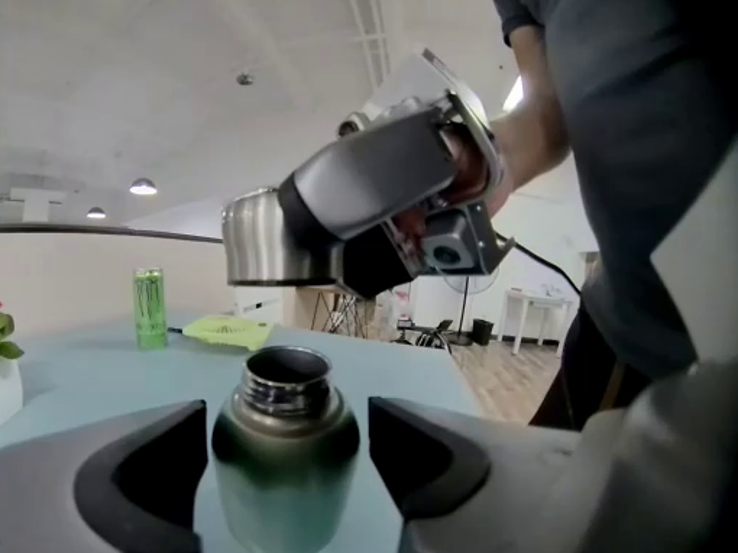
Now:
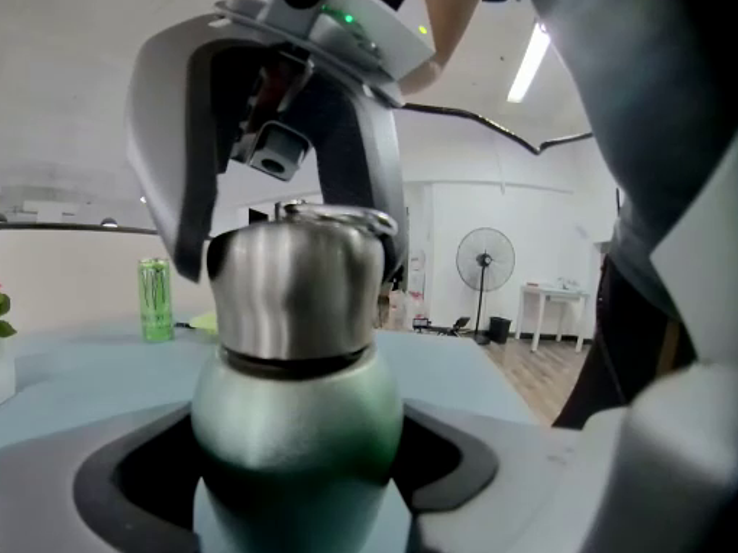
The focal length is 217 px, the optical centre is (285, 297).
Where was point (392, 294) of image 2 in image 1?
[379, 295]
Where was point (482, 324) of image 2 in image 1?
[465, 326]
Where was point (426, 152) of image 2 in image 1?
hidden
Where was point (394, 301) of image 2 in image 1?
[380, 300]
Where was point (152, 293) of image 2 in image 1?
[147, 303]
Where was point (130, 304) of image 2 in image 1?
[124, 309]
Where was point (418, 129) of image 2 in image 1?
hidden
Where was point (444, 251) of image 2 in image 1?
hidden
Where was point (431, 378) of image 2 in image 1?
[403, 392]
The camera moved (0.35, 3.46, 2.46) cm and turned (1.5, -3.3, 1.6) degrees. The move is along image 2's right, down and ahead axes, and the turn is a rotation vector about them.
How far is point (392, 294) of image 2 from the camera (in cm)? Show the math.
Match in image 1: (379, 295)
Lens distortion: small
With the camera's turn undone = (379, 295) rotated by (-1.5, 3.3, -1.6) degrees = (394, 298)
Disparity in y = 298 - 294 = 4 px, too small to triangulate
Depth ≈ 371.3 cm
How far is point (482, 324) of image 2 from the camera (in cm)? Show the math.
Match in image 1: (465, 326)
Lens distortion: too large to triangulate
Depth ≈ 251.3 cm
